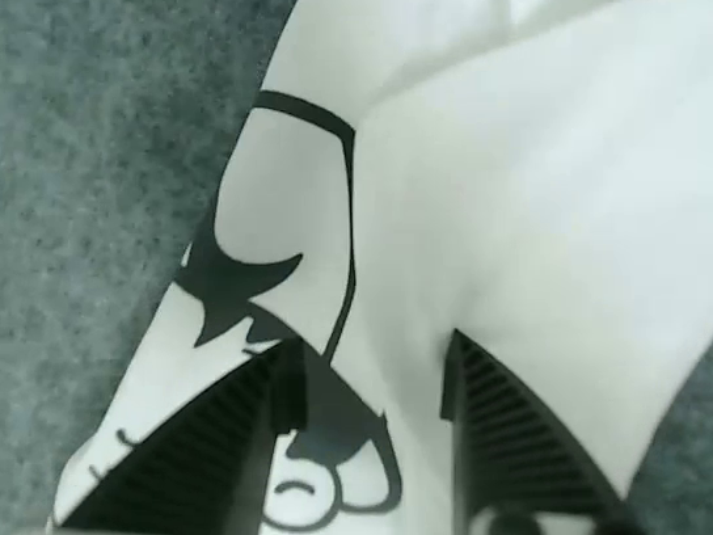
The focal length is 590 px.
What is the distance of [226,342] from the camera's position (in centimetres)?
14.1

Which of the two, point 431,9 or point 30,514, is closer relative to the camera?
point 431,9

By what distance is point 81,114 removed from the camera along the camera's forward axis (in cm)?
14.4

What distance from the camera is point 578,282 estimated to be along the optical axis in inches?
5.02

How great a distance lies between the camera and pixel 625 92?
0.398ft

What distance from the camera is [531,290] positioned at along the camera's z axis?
0.425 feet

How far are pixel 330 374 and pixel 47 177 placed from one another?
8.8 cm

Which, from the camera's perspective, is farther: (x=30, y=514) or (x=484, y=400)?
(x=30, y=514)

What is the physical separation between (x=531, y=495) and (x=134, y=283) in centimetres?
11.3

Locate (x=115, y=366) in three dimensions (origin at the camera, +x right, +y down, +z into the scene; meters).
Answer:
(-0.067, 0.028, 0.165)

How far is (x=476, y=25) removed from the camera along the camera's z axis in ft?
0.41

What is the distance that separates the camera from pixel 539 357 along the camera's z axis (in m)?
0.13

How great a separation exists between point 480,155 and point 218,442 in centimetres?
7.6

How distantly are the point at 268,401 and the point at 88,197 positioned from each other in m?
0.08

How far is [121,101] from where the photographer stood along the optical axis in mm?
142

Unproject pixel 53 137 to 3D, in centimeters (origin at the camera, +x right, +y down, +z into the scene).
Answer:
(-7.6, -3.3, 14.6)
